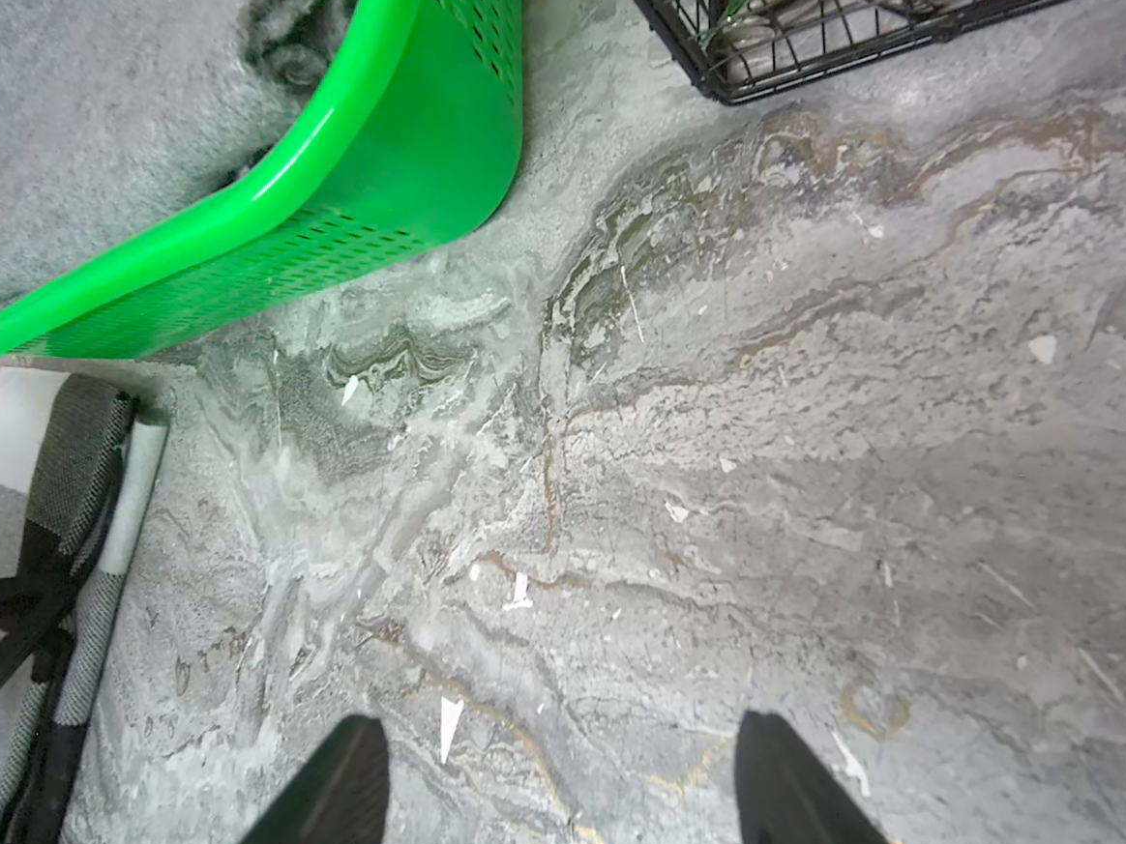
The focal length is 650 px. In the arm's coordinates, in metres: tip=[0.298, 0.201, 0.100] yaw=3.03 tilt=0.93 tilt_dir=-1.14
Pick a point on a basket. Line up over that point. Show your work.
Basket: pixel (387, 174)
Where the gripper would land: (777, 684)
Error right in the image ≈ -0.086 m
Error up in the image ≈ 0.134 m
Image right, in the arm's axes = (cos(yaw), sin(yaw)) = (cos(3.03), sin(3.03)) = (-0.994, 0.111)
Image up, in the arm's axes = (-sin(yaw), cos(yaw)) = (-0.111, -0.994)
Move = error right * image right + error up * image up = -0.086 * (-0.994, 0.111) + 0.134 * (-0.111, -0.994) = (0.071, -0.143) m
Goal = tip + move = (0.298, 0.201) + (0.071, -0.143) = (0.369, 0.058) m
Distance to move = sqrt(0.071^2 + (-0.143)^2) = 0.160 m
Lined up already (within 0.02 m)? 0.160 >= 0.02, so no
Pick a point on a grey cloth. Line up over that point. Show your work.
Grey cloth: pixel (142, 69)
Where the gripper would land: (777, 684)
Error right in the image ≈ -0.166 m
Error up in the image ≈ 0.179 m
Image right, in the arm's axes = (cos(yaw), sin(yaw)) = (cos(3.03), sin(3.03)) = (-0.994, 0.111)
Image up, in the arm's axes = (-sin(yaw), cos(yaw)) = (-0.111, -0.994)
Move = error right * image right + error up * image up = -0.166 * (-0.994, 0.111) + 0.179 * (-0.111, -0.994) = (0.145, -0.196) m
Goal = tip + move = (0.298, 0.201) + (0.145, -0.196) = (0.443, 0.005) m
Distance to move = sqrt(0.145^2 + (-0.196)^2) = 0.244 m
Lined up already (within 0.02 m)? 0.244 >= 0.02, so no
